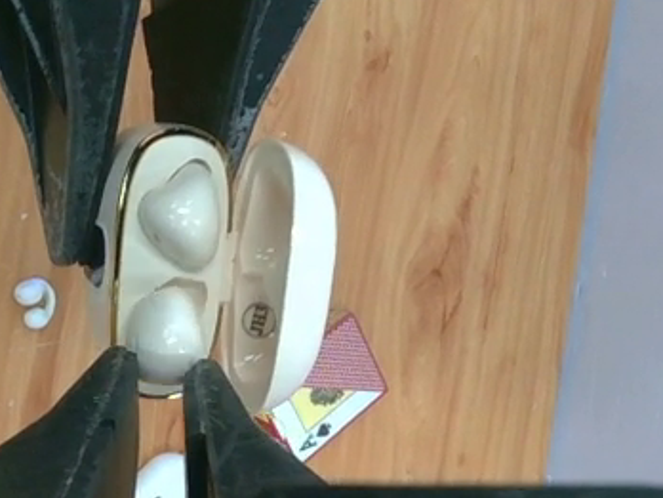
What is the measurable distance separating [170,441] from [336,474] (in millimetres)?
134

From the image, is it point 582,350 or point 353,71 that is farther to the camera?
point 582,350

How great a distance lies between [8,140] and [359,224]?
251 mm

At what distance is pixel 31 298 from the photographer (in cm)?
42.7

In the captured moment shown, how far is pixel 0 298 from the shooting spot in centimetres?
42.7

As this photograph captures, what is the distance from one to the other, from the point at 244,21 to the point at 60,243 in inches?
2.27

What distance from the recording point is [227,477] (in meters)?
0.086

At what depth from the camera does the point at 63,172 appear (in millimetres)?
153

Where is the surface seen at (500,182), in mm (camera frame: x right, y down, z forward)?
(128, -52, 673)

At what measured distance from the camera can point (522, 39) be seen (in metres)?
0.690

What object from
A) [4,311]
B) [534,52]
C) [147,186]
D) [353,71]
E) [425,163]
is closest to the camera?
[147,186]

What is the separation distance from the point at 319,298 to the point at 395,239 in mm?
457

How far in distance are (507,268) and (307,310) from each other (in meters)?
0.545

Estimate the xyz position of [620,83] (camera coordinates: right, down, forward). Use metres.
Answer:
(0.238, -0.139, 0.743)

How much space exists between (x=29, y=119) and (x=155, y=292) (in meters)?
0.052

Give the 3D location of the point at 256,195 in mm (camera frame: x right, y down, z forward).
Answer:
(-15, -10, 157)

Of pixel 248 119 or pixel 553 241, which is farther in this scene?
pixel 553 241

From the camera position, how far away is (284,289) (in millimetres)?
147

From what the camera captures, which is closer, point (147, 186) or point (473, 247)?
point (147, 186)

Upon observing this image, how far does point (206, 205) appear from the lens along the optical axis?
147 mm

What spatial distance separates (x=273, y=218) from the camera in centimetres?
15.1

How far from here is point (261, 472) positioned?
0.089 meters

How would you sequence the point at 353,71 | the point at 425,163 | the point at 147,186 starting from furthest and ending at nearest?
the point at 425,163, the point at 353,71, the point at 147,186
